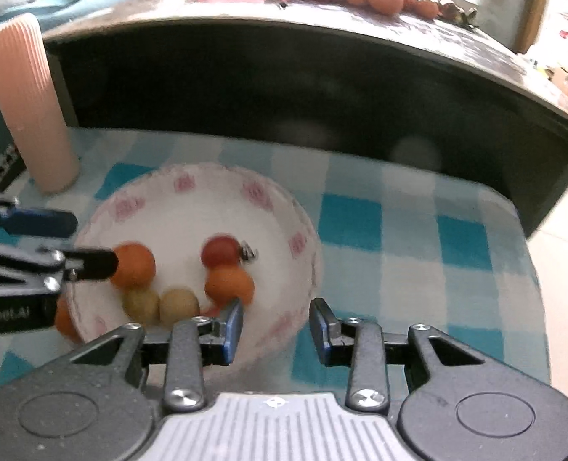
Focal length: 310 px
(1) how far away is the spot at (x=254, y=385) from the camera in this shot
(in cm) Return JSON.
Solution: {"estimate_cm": 17}
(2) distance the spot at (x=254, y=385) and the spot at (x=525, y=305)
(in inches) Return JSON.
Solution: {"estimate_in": 9}
